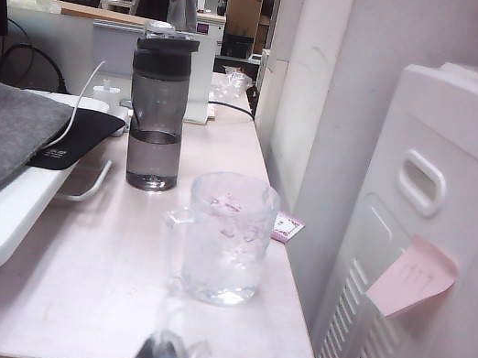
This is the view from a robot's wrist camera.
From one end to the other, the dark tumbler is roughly 19 cm.
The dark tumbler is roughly 6 cm across.
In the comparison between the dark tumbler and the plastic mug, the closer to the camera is the plastic mug.
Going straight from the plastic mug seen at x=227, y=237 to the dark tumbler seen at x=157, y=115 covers 22 cm.
